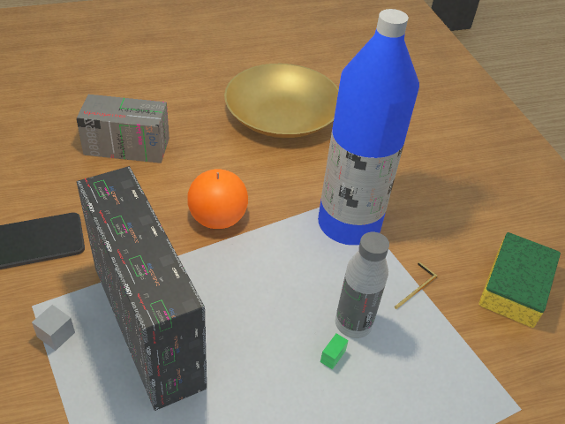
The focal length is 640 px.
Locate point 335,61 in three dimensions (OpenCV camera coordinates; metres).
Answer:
(0.096, -0.273, 1.173)

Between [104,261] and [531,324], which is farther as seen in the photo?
[531,324]

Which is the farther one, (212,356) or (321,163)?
(321,163)

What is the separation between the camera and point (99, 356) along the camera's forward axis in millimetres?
721

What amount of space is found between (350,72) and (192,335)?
1.082ft

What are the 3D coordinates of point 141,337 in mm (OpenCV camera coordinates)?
(-130, 116, 589)

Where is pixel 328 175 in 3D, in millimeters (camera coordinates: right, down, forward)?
(58, -46, 814)

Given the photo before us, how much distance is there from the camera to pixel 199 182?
831 mm

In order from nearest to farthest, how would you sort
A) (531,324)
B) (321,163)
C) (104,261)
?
1. (104,261)
2. (531,324)
3. (321,163)

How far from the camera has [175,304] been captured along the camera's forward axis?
592 mm

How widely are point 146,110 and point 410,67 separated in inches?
15.78

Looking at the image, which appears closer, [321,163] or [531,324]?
[531,324]

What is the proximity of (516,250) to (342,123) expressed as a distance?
0.937 ft

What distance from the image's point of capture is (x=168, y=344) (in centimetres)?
60.5

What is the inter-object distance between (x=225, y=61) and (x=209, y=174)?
38.3 cm

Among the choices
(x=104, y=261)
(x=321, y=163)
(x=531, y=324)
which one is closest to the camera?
(x=104, y=261)

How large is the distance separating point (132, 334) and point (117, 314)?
8.5 centimetres

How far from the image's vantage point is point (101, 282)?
78.9cm

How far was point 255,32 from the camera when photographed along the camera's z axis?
4.017 feet

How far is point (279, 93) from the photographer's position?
1.083 m

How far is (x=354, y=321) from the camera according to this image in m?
0.740

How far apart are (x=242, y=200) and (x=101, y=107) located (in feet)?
0.870

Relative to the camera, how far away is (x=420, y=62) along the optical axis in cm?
118.8
